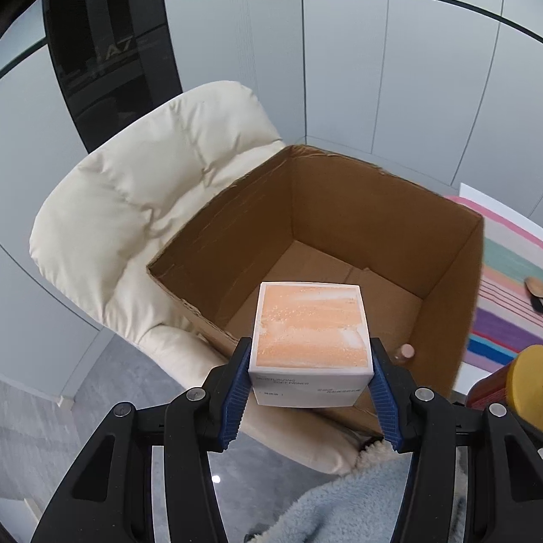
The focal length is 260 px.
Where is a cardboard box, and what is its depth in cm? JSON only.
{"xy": [310, 350], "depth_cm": 10.3}
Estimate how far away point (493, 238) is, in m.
0.481
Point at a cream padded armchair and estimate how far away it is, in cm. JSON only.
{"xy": [120, 205], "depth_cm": 30.5}
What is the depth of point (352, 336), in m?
0.109
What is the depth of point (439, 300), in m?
0.344
